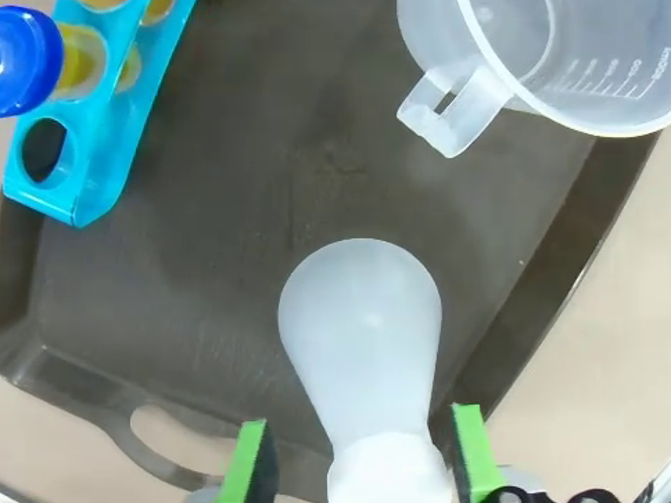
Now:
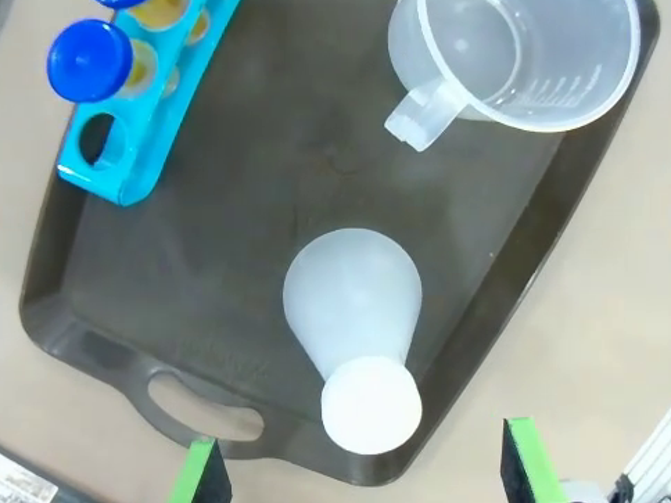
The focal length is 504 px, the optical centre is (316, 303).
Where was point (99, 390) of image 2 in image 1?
[80, 419]
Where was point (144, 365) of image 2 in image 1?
[126, 396]
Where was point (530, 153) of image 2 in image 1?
[564, 147]
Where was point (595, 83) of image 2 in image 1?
[664, 71]
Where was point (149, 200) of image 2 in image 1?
[113, 213]
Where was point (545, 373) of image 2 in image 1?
[575, 388]
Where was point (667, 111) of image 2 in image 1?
out of view
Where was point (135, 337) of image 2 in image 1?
[113, 364]
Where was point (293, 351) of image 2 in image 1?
[292, 376]
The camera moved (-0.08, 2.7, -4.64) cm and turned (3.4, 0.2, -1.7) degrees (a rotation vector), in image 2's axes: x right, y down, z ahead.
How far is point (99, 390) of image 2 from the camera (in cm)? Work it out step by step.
In image 1: (80, 419)
Lens distortion: too large to triangulate
Depth ≈ 35.1 cm
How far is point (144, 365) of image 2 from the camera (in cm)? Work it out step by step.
In image 1: (126, 396)
Lens distortion: too large to triangulate
Depth ≈ 33.2 cm
